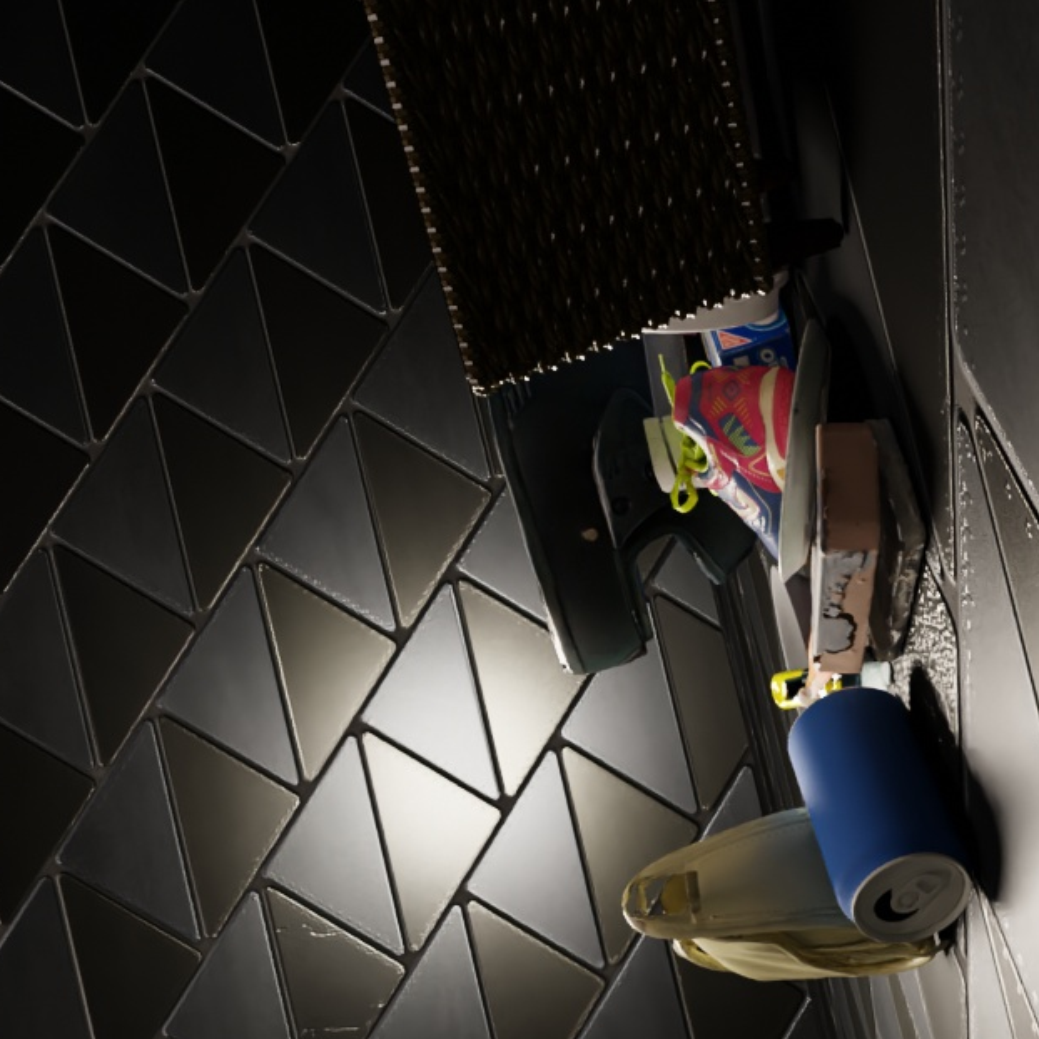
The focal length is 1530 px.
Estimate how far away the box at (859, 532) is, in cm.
86.7
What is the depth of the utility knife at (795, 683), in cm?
108.3
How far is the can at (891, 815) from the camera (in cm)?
90.6
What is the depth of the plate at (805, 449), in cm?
90.6
